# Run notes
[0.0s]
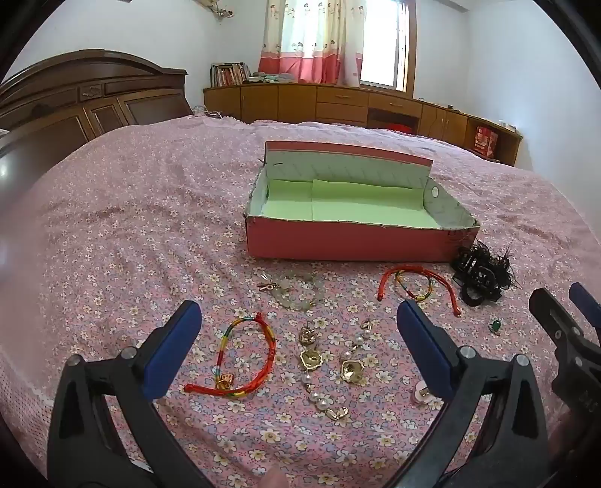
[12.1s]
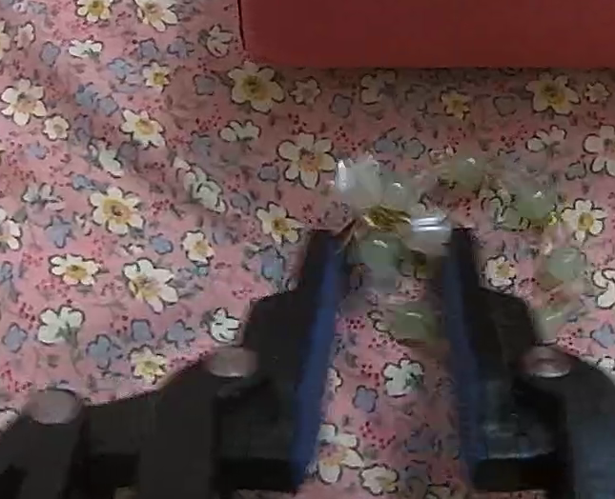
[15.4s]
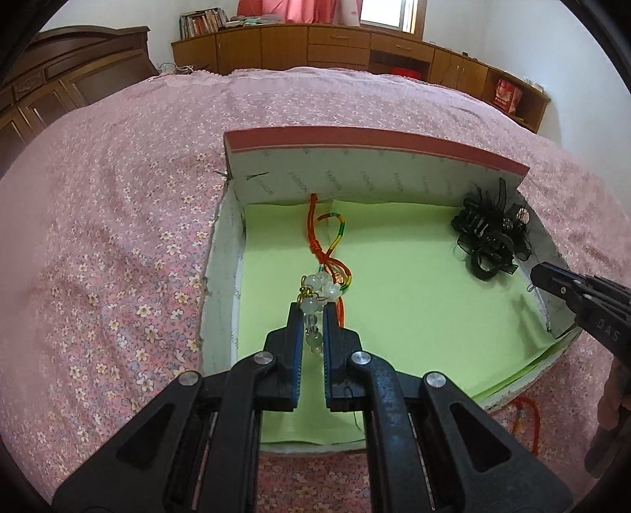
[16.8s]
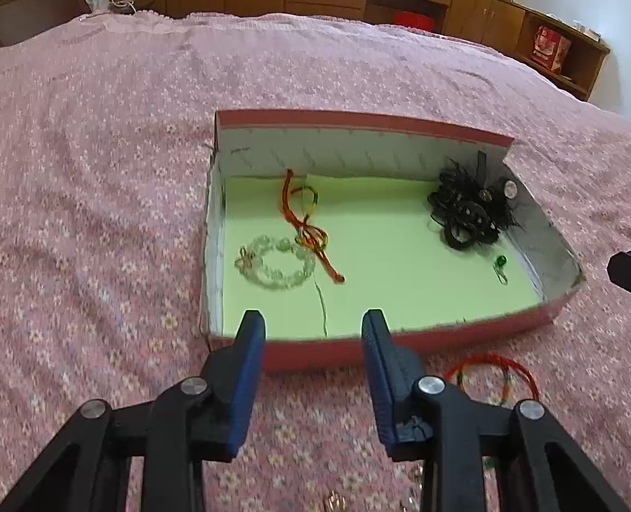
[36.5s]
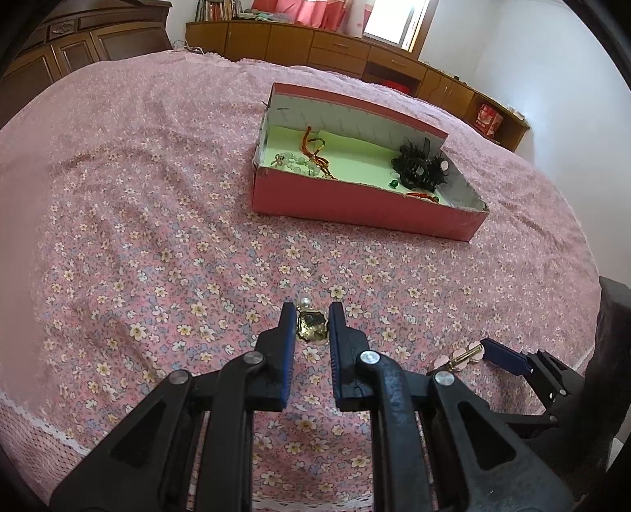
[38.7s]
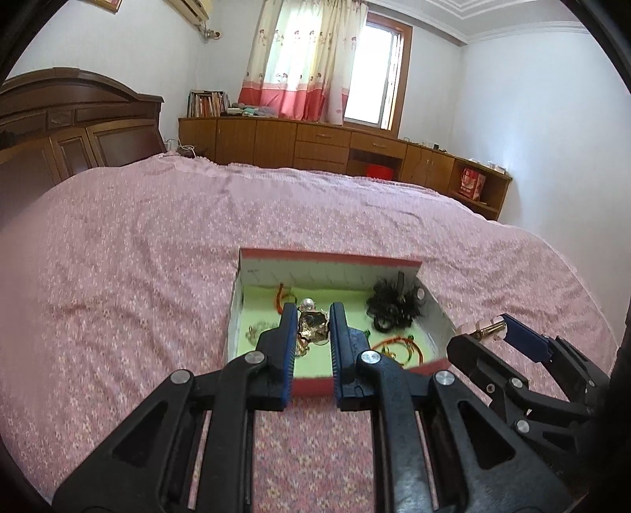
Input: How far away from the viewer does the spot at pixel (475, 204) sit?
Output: ~1.824 meters
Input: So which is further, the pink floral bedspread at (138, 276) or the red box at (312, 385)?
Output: The pink floral bedspread
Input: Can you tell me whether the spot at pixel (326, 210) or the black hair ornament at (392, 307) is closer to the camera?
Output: The black hair ornament at (392, 307)
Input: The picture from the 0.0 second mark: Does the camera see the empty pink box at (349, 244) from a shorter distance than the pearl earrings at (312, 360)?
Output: No
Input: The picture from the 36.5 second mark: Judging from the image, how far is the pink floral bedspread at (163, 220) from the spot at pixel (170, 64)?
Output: ~0.785 meters
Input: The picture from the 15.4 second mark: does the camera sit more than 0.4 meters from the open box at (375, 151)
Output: No
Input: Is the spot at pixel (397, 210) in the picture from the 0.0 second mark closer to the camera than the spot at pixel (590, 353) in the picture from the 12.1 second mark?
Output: No
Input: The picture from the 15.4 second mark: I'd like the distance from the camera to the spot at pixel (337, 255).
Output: ~0.179 meters
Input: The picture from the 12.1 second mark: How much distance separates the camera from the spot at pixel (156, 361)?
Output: ~0.104 meters
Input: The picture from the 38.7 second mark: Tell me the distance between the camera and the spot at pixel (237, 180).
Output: ~0.916 meters
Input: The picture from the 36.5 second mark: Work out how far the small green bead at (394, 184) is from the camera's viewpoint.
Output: ~0.295 meters
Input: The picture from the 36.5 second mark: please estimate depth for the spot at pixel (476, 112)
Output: ~1.614 meters
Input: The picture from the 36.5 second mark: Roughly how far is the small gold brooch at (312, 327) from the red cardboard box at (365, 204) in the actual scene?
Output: ~0.129 meters
